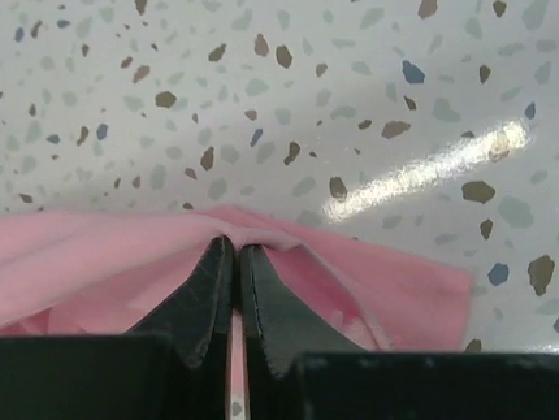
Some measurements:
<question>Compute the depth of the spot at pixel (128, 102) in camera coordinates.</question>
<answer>0.457m</answer>
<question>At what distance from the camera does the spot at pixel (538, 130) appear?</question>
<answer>0.357m</answer>
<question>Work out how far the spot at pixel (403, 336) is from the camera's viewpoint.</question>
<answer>0.364m</answer>
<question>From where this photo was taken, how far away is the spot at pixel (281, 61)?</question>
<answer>0.416m</answer>
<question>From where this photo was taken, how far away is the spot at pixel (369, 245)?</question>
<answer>0.382m</answer>
